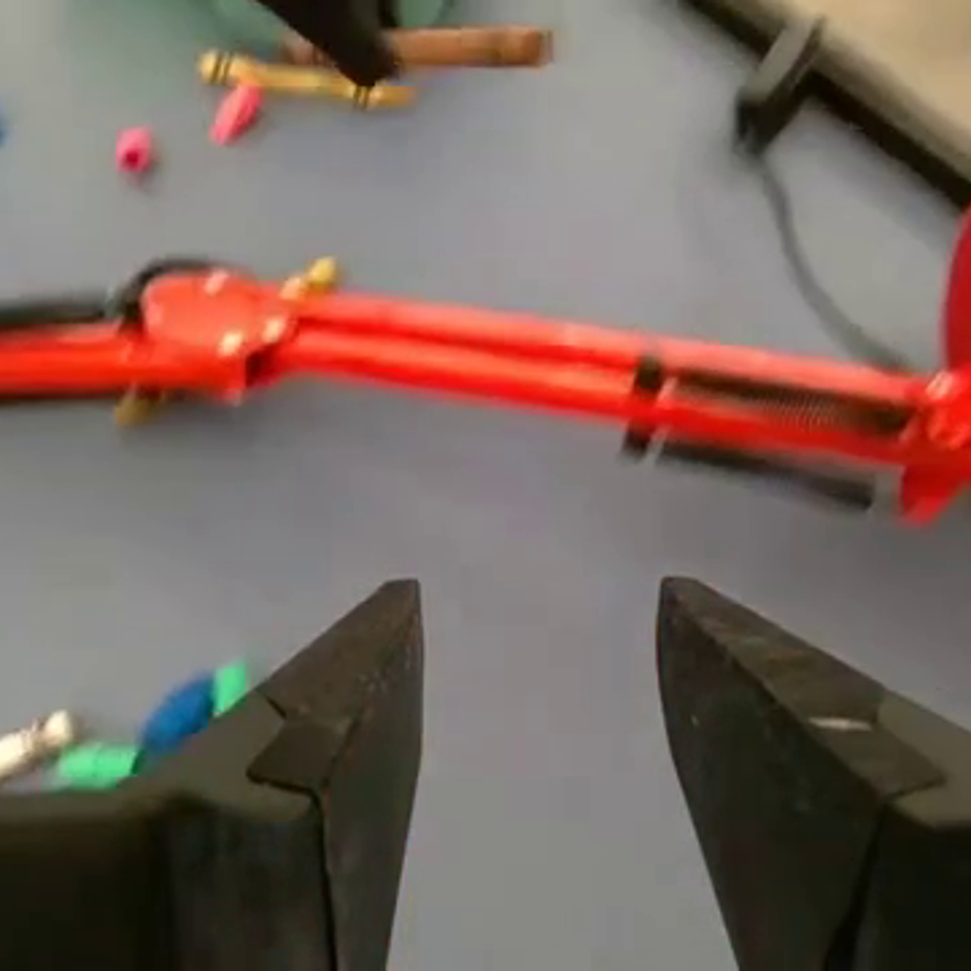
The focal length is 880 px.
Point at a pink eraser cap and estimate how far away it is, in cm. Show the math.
Pixel: (236, 111)
Edges: (212, 136), (258, 90)
Apparent size = √((258 - 212)² + (136 - 90)²) = 65 px
Real size ≈ 2.7 cm
Depth = focal length · real size / apparent size = 880 · 2.7 / 65 = 36.6 cm
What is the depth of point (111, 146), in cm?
34.7
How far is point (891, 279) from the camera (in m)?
0.341
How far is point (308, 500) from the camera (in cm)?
27.0
